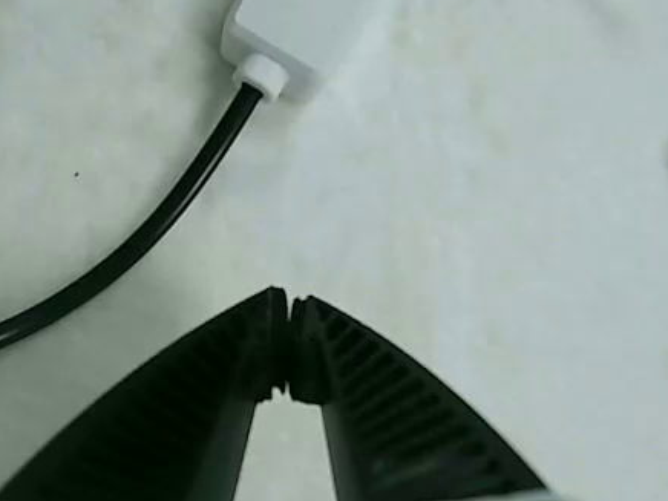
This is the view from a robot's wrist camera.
Q1. By what amount is the point at (x=88, y=22) deeper than the point at (x=477, y=457) (inches)? Roughly is fine.
A1. 3 in more distance.

Q2. By what amount is the point at (x=255, y=121) deeper than the point at (x=434, y=437) (inches)? Roughly is fine.
A2. 3 in more distance.

Q3. Depth estimate for the point at (x=544, y=282), please. Give it in inches. Roughly is fine.
A3. Maybe 7 in.

